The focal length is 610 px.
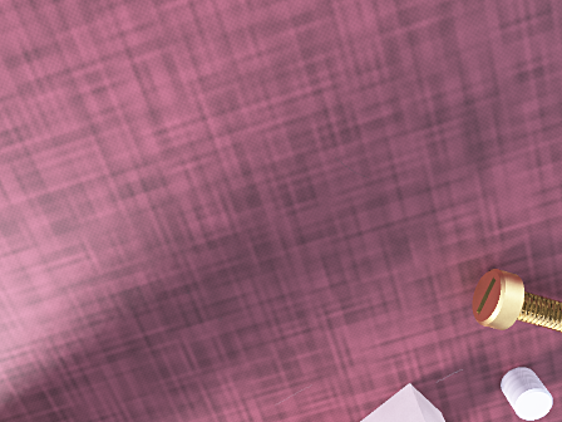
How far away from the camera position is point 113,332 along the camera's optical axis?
0.331 metres

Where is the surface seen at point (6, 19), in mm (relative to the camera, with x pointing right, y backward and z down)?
(-122, -277, -85)

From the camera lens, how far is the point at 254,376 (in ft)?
1.128

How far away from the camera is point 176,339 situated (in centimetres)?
33.4

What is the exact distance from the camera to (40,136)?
0.294 metres

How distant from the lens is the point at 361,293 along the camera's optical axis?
0.330 metres

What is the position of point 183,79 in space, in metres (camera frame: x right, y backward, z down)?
(-0.045, -0.289, -0.061)

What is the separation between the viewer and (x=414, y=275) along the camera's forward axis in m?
0.328

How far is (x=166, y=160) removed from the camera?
30.1 centimetres

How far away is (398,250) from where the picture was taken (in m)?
0.322
